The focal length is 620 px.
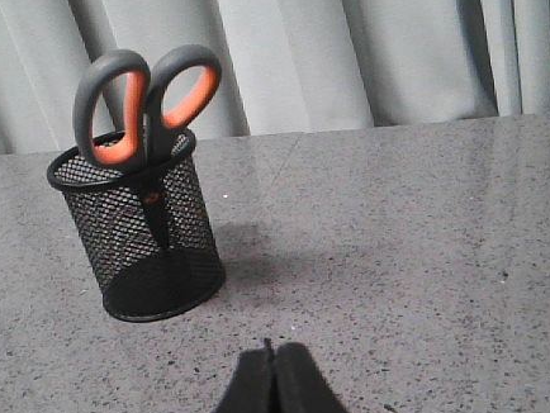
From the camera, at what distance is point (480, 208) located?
42.8 cm

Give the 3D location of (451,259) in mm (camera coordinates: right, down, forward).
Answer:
(108, 32, 380)

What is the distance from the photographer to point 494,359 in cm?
29.8

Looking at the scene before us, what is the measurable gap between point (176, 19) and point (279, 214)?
0.867 feet

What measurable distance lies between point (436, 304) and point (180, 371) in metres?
0.14

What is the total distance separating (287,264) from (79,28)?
40.9cm

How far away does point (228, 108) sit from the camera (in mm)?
666

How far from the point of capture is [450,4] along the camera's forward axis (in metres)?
0.58

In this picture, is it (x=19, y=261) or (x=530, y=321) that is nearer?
(x=530, y=321)

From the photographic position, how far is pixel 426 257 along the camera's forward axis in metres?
0.39

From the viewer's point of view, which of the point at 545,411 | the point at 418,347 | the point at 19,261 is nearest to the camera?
the point at 545,411

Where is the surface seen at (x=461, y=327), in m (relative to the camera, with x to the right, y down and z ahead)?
(0.097, 0.063, 0.322)

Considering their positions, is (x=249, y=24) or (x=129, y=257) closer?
(x=129, y=257)

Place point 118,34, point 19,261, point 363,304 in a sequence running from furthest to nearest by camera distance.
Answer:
point 118,34 → point 19,261 → point 363,304

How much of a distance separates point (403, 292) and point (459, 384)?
79 millimetres

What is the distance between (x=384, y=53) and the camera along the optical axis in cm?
61.6

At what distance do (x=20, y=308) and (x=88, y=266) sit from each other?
0.183ft

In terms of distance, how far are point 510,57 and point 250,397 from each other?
547 millimetres

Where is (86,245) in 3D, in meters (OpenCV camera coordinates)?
(-0.108, 0.022, 0.355)

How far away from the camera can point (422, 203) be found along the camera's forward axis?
450 millimetres

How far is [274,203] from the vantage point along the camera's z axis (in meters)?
0.50

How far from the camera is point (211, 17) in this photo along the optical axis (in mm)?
634

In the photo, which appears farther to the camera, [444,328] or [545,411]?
[444,328]
